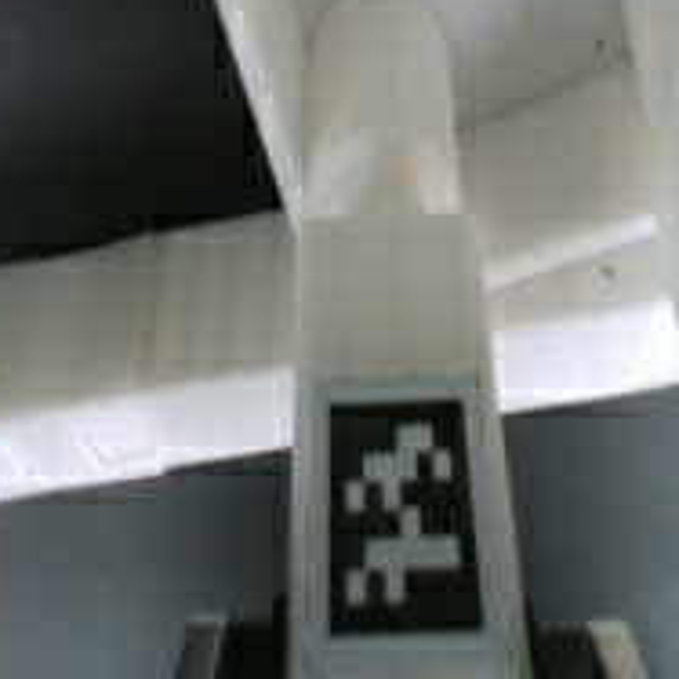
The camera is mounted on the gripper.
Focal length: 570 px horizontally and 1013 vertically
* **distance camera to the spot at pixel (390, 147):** 0.094 m
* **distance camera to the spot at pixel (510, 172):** 0.133 m
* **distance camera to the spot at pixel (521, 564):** 0.254 m
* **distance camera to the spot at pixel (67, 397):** 0.146 m
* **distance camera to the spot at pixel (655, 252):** 0.125 m
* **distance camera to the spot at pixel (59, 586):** 0.258 m
